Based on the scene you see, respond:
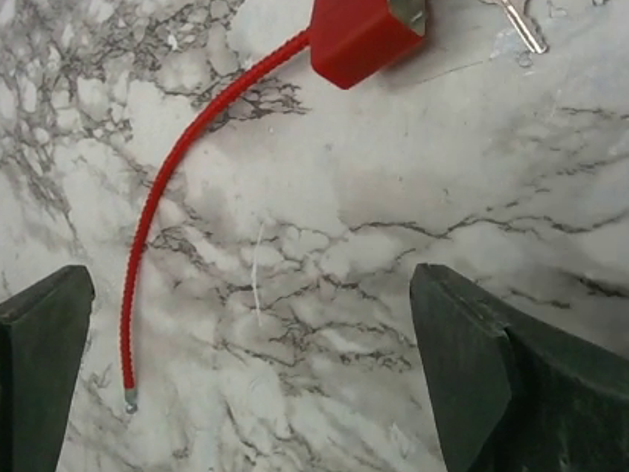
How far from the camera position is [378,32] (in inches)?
6.33

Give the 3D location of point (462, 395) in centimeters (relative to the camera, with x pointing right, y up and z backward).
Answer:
(2.7, -3.0, -11.6)

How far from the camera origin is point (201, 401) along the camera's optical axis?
27.7cm

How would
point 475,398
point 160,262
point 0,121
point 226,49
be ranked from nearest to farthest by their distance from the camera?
point 475,398 < point 226,49 < point 160,262 < point 0,121

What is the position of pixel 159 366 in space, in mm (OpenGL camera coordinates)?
(-78, -65, -300)

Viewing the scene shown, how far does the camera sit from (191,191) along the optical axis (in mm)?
267

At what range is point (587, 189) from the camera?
0.499 ft

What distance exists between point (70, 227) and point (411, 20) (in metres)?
0.268

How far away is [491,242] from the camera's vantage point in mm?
171

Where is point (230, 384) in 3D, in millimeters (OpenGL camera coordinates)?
(-36, -64, -260)

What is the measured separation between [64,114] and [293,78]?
19.7 cm

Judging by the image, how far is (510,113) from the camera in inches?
6.42

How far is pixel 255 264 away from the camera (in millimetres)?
242

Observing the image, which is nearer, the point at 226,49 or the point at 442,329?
the point at 442,329

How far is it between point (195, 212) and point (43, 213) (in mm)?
173

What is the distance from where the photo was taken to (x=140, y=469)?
1.062 ft

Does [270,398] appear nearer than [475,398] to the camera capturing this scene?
No

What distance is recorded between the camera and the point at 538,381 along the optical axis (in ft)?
0.279

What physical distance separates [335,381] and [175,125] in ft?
0.443

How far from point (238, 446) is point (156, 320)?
7.7cm

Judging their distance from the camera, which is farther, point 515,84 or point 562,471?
point 515,84

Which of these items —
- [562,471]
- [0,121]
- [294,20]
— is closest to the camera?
[562,471]

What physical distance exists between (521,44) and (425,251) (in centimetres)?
6.5
